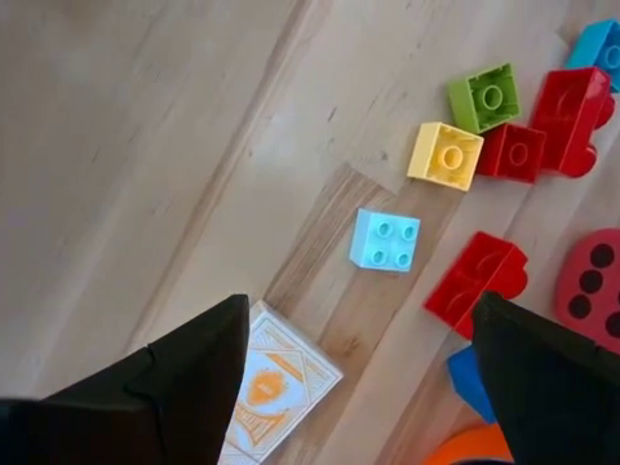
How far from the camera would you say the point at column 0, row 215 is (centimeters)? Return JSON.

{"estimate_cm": 20}

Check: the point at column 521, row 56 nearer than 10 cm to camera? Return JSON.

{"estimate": false}

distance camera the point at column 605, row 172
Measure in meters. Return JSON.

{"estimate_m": 0.30}

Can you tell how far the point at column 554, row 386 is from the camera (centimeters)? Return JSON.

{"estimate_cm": 7}

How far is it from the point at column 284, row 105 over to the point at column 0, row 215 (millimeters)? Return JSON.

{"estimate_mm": 146}

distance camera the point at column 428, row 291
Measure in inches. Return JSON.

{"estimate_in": 11}

